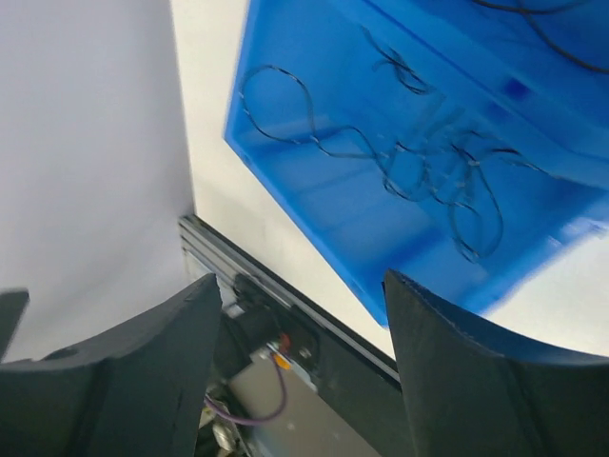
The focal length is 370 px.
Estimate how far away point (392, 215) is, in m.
0.302
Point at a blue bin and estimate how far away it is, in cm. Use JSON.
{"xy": [394, 176], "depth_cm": 32.6}
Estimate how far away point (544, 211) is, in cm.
24.4
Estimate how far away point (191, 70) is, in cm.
53.5
